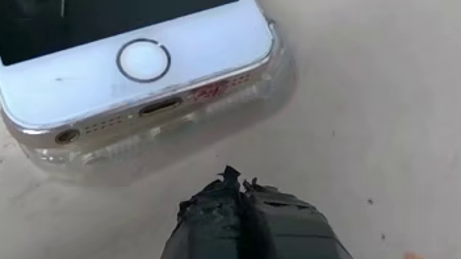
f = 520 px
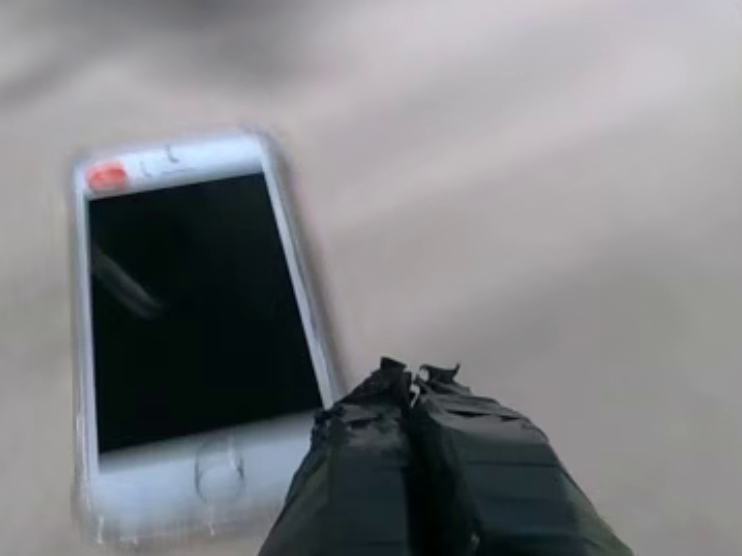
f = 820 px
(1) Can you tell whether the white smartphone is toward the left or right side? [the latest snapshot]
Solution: left
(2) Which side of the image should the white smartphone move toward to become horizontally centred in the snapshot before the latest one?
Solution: right
